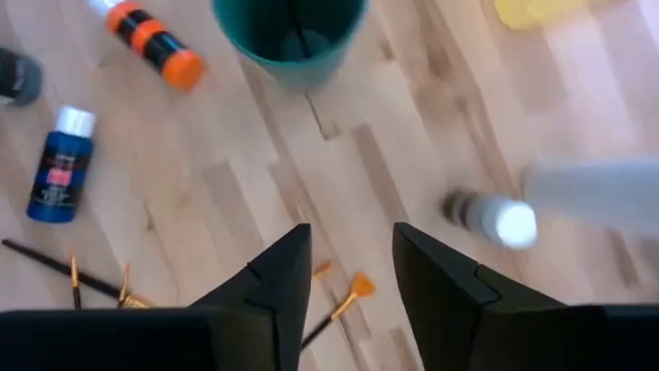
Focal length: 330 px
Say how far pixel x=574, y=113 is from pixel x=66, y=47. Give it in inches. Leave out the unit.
18.3

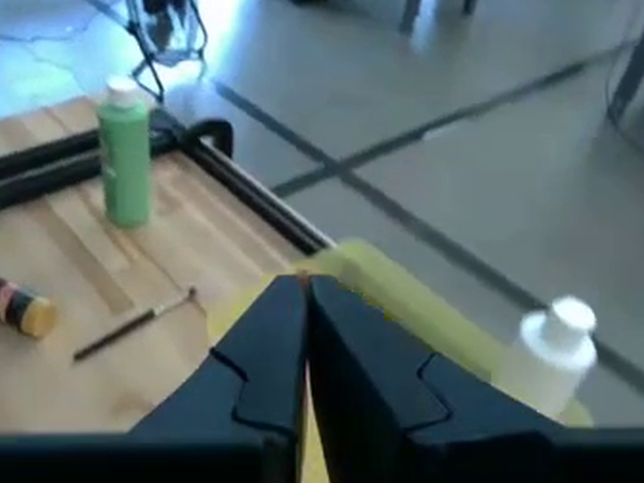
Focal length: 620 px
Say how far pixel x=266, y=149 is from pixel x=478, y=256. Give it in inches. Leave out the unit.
33.5

